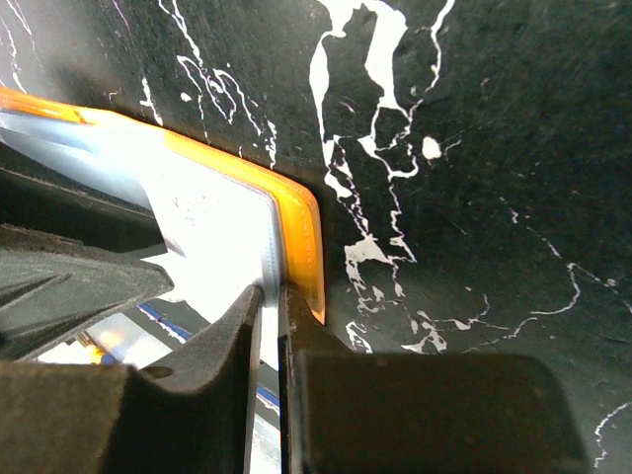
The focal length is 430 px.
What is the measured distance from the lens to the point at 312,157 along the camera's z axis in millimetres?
105

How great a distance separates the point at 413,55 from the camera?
7.4cm

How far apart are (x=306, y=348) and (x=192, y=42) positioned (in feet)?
0.255

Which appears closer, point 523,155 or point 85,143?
point 523,155

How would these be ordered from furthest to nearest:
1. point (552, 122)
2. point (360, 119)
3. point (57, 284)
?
point (57, 284) → point (360, 119) → point (552, 122)

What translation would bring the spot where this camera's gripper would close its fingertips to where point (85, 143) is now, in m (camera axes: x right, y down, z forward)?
(-0.071, -0.055, 0.009)

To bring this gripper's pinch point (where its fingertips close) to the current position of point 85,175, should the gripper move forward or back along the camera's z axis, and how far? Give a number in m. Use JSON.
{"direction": "forward", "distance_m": 0.024}

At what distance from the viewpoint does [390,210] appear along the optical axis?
101 millimetres

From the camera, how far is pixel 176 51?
10.9 centimetres

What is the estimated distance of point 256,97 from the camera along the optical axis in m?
0.103

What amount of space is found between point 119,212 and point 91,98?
0.044 m

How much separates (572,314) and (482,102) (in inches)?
1.92

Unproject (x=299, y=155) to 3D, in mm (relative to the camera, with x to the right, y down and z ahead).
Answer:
(-4, -20, 107)

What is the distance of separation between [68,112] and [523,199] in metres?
0.155

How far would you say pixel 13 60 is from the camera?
173 mm

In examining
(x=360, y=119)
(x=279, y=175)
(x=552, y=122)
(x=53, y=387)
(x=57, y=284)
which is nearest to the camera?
(x=53, y=387)

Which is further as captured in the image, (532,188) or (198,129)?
(198,129)

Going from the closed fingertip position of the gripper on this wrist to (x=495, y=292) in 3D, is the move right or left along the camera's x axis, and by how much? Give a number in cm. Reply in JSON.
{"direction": "right", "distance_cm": 5.7}

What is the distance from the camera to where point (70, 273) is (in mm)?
142

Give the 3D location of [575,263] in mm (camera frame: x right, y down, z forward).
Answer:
(48, 5, 82)

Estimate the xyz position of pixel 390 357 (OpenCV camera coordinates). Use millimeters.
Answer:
(6, 9, 34)

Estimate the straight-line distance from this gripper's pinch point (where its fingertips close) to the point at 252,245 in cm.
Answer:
2.1

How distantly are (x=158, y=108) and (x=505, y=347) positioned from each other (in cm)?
12.0

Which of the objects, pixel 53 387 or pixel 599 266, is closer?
pixel 53 387

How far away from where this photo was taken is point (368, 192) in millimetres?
102

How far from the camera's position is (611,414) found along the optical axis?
0.102 meters

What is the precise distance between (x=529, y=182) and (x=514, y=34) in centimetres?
2.5
